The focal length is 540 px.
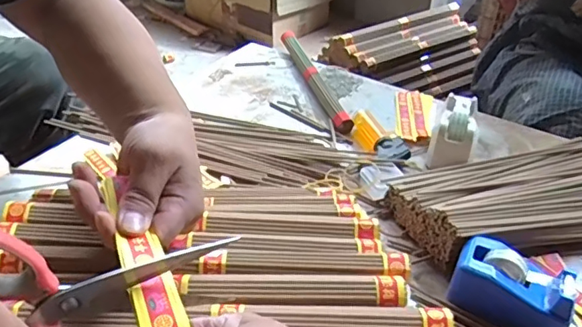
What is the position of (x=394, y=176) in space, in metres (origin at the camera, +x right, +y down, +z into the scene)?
(0.118, 0.015, 0.614)

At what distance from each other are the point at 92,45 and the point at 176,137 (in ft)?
0.572

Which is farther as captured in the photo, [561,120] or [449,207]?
[561,120]

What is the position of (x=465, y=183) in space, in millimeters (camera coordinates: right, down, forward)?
(186, 22, 575)

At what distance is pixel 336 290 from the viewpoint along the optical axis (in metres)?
0.397

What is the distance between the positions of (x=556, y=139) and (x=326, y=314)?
49.3cm

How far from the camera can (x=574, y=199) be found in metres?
0.555

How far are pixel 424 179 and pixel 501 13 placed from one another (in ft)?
4.530

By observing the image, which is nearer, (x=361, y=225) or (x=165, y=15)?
(x=361, y=225)

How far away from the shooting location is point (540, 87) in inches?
31.90

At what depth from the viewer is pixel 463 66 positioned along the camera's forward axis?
42.91 inches

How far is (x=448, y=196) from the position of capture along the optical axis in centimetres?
54.5

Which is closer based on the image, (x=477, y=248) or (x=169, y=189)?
(x=169, y=189)

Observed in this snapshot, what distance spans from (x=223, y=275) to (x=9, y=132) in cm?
54.1

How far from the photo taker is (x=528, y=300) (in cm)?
45.2

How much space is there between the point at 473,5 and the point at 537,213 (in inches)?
60.05

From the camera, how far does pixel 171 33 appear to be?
6.511ft

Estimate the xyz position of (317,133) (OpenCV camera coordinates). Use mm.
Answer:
(35, -40, 715)

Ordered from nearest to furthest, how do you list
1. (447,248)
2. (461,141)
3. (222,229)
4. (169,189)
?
(169,189)
(222,229)
(447,248)
(461,141)

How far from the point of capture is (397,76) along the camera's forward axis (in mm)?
1083

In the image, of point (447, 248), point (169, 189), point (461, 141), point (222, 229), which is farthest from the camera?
point (461, 141)

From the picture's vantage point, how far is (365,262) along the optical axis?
43.1cm

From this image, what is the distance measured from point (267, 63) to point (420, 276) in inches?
18.68
